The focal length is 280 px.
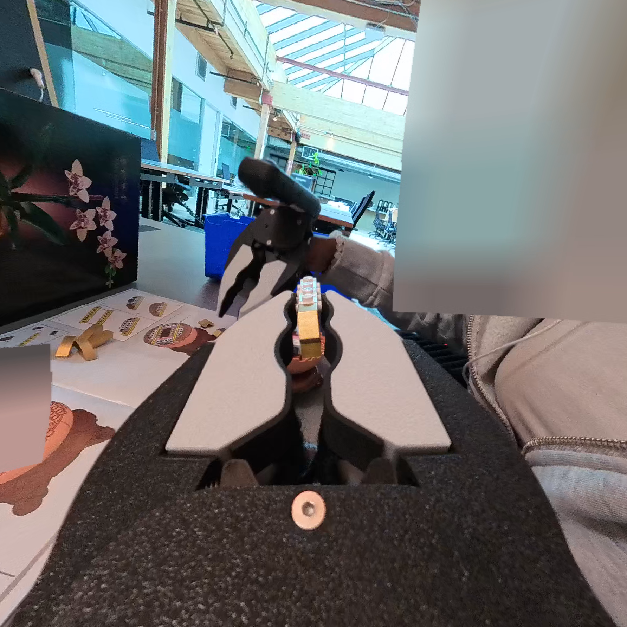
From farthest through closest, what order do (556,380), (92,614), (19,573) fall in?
1. (556,380)
2. (19,573)
3. (92,614)

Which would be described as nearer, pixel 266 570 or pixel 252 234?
pixel 266 570

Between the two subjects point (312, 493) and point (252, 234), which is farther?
point (252, 234)

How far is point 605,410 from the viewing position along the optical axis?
0.594ft

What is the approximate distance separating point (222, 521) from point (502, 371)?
0.956ft

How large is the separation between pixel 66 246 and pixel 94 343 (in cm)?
11.7

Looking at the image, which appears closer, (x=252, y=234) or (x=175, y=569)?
(x=175, y=569)

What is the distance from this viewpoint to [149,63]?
14.199 ft

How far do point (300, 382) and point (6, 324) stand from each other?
0.276 metres

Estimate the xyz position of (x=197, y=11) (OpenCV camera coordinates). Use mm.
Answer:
(-1778, -4601, 4281)

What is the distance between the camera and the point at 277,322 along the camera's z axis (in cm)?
10.4

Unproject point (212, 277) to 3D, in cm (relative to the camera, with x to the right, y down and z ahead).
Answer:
(-17.8, -6.2, 49.1)

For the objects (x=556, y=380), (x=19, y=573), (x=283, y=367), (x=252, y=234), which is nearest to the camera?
(x=283, y=367)

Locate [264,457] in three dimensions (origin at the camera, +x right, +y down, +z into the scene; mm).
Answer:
(-13, 36, 71)

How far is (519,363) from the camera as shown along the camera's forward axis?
0.252 m

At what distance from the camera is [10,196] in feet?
0.751

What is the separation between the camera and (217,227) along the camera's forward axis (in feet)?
1.471

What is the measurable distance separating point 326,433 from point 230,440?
27 millimetres

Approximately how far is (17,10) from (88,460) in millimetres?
504

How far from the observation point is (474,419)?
7.0 cm

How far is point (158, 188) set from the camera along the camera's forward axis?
3035 mm

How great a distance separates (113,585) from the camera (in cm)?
4.1
